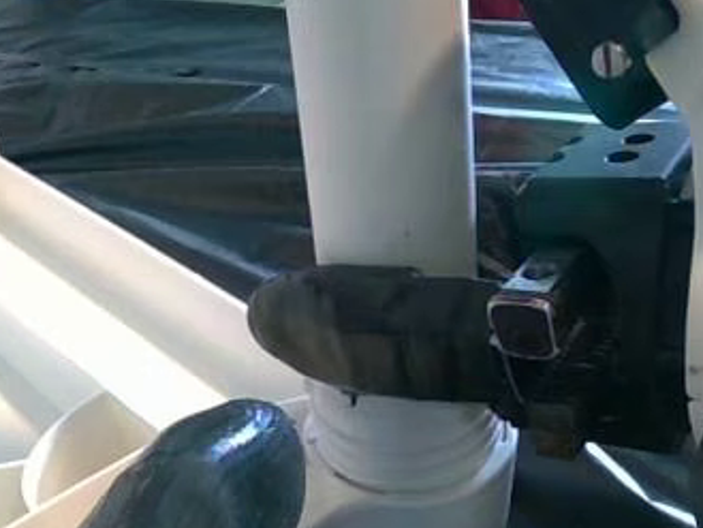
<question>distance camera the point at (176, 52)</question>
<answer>~24.9 inches.</answer>
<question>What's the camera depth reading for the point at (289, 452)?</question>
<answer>~3.8 inches.</answer>
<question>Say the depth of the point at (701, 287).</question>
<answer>~5.5 inches.</answer>
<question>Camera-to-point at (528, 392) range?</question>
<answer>~6.5 inches.</answer>
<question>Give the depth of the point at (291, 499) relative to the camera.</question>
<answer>~3.8 inches.</answer>
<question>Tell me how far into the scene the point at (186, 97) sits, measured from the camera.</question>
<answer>~21.6 inches.</answer>
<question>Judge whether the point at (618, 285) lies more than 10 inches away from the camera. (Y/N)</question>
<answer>N.</answer>
